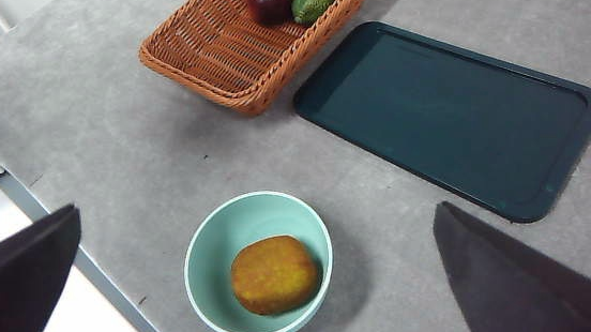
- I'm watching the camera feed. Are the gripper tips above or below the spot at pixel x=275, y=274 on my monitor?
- above
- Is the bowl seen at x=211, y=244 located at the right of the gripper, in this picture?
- nope
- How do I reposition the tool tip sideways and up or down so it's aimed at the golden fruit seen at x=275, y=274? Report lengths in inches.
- 0.6 in to the right / 7.6 in down
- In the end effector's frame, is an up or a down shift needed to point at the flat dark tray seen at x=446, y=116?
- down
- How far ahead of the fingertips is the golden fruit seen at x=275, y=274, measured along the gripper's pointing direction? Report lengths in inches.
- 8.0 in
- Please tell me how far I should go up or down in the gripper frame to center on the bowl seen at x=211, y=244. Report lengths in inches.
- 7.4 in down
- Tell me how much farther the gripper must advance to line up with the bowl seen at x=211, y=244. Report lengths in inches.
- 9.3 in
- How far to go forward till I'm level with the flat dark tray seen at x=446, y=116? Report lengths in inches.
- 13.4 in
